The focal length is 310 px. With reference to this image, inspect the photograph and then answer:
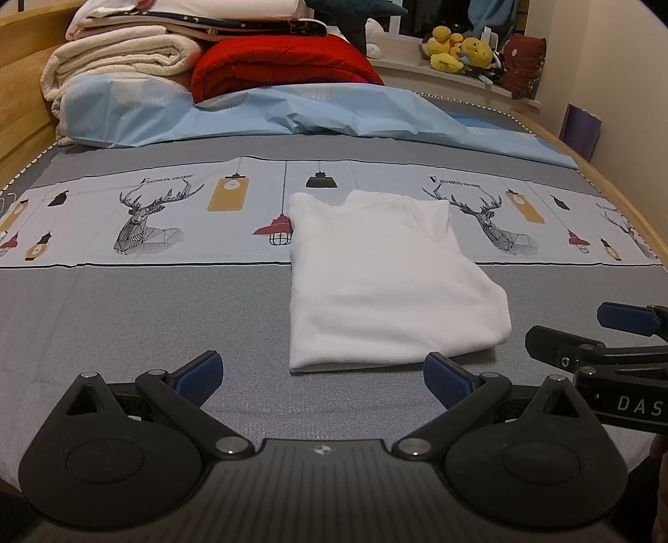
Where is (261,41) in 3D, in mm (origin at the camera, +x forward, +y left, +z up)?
(680, 183, 679)

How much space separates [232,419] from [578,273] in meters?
0.603

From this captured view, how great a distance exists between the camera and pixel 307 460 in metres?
0.056

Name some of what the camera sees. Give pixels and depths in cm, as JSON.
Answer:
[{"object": "grey bedsheet", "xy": [125, 318], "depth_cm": 32.8}, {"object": "folded white T-shirt", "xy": [388, 284], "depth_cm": 32.8}]

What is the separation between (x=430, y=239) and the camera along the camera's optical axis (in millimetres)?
385

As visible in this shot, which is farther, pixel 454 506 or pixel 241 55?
pixel 241 55

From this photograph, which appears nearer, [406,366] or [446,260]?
[406,366]

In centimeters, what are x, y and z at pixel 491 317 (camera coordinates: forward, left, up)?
(29.8, -17.7, -4.0)

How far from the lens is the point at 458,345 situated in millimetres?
293

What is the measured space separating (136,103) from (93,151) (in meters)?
0.212

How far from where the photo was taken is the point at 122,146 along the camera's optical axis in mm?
707

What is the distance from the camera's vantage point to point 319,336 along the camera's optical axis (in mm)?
300

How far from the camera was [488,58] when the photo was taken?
1108 mm

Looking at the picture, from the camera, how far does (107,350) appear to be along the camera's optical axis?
29.3 cm

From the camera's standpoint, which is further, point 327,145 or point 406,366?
point 327,145

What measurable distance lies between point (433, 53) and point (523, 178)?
0.997m

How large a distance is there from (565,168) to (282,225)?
1.062 m

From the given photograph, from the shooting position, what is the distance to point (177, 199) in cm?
50.9
